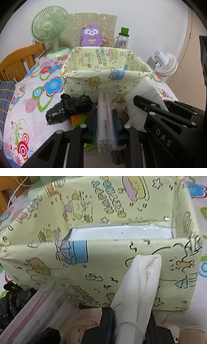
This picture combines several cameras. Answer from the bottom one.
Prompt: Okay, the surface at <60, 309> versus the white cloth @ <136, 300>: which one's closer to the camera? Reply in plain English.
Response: That would be the white cloth @ <136, 300>.

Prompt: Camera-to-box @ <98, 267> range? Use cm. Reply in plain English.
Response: 15.1 cm from the camera.

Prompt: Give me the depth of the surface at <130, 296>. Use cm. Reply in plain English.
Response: Looks like 9.3 cm.

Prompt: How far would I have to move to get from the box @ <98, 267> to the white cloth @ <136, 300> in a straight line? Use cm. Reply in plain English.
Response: They're about 6.4 cm apart.

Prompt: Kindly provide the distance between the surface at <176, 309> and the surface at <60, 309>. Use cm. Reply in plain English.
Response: I get 11.3 cm.

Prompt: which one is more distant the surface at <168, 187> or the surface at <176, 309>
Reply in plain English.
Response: The surface at <168, 187> is more distant.

